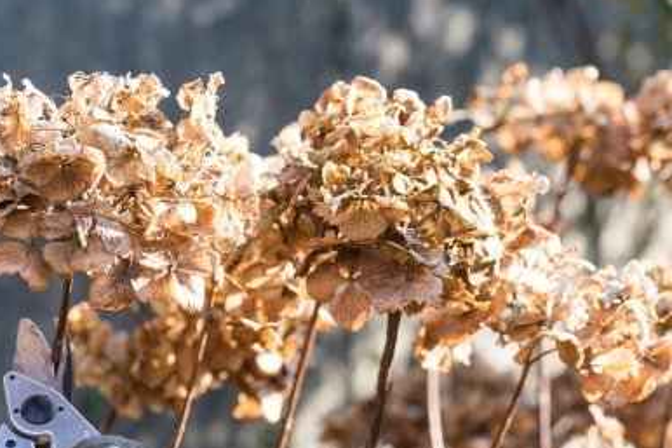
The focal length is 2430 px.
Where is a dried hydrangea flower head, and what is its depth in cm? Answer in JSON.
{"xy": [87, 183], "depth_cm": 118.4}
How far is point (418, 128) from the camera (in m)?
1.246
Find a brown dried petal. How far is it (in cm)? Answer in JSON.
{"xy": [65, 171], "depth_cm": 118.5}
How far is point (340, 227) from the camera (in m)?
1.215
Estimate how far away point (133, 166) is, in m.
1.189
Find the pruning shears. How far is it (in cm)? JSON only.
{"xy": [28, 424], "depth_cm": 121.3}
